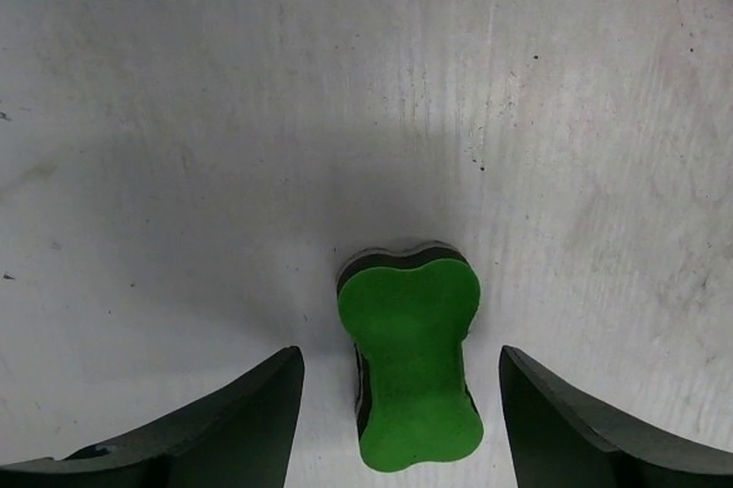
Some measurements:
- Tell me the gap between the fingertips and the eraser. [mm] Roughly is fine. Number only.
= 8
